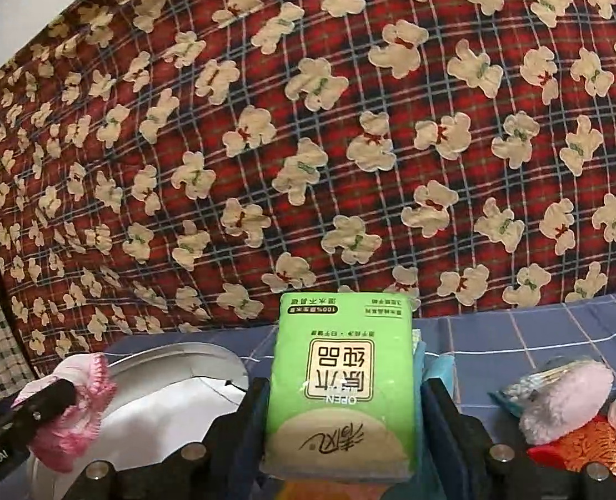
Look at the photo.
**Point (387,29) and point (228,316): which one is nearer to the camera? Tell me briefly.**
Point (387,29).

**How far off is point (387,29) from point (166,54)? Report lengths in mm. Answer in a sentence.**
The distance is about 334 millimetres.

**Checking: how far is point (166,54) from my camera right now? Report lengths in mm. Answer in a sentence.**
The camera is 444 millimetres from point (166,54).

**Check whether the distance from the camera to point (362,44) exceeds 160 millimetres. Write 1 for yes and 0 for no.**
1

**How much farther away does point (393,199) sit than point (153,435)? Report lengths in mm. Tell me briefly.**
Roughly 107 millimetres.

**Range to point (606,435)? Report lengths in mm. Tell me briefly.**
145 millimetres or so.

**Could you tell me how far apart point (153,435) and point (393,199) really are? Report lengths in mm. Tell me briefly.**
Best guess: 401 millimetres.

